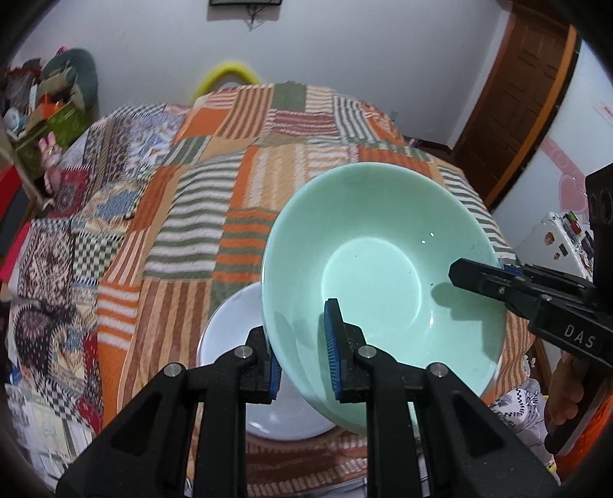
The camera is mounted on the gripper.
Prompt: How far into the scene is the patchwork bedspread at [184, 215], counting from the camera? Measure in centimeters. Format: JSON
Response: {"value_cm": 31.7}

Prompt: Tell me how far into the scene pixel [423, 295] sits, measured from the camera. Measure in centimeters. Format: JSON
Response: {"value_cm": 14.2}

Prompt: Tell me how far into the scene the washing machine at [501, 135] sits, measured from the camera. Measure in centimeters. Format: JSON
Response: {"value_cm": null}

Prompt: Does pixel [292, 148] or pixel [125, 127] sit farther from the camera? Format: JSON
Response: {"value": "pixel [125, 127]"}

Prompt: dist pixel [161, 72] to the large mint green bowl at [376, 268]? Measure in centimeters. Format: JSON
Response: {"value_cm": 162.6}

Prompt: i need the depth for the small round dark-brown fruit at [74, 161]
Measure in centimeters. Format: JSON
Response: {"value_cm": null}

